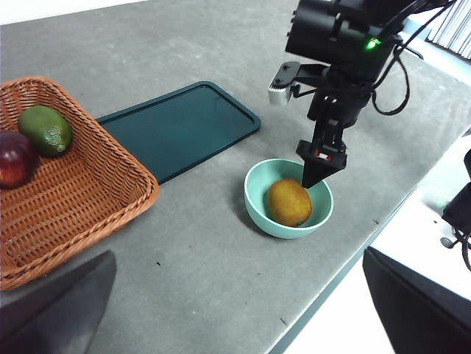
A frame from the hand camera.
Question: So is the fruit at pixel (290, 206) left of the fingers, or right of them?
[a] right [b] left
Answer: a

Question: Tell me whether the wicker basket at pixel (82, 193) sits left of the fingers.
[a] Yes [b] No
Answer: a

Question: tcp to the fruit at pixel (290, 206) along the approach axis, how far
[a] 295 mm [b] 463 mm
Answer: a

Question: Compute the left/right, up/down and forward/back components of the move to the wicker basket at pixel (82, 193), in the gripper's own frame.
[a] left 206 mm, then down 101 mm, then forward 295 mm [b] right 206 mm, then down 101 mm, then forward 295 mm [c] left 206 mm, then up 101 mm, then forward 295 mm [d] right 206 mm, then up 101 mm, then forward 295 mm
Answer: a

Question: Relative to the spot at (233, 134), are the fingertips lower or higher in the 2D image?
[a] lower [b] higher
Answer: a

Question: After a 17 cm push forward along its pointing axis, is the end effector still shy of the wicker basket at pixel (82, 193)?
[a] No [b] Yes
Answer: b

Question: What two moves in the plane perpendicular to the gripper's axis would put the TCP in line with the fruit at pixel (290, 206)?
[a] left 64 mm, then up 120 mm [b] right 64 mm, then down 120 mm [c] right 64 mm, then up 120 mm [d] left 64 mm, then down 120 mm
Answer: b

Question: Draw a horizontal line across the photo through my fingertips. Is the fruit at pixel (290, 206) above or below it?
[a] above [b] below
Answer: a

